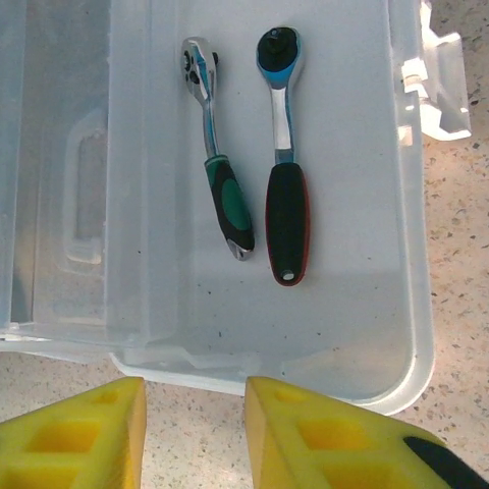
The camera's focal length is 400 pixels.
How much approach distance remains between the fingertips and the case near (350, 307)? roughly 4.1 in
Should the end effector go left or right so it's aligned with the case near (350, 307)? right
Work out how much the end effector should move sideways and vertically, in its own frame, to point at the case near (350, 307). 3.2 in to the right and 1.8 in down
